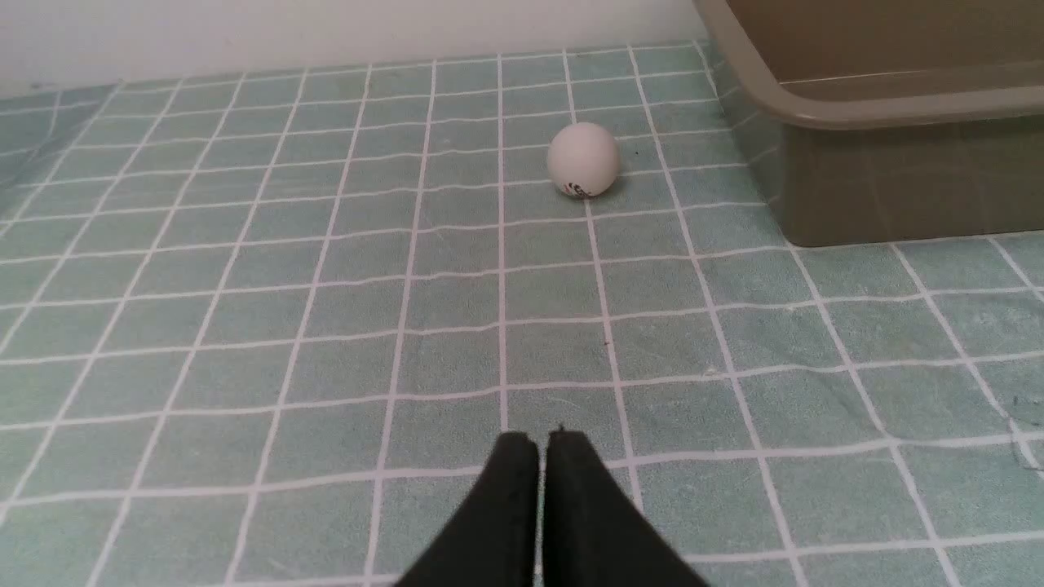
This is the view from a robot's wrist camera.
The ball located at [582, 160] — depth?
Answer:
roughly 38.5 cm
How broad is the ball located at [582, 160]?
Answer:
roughly 3.9 cm
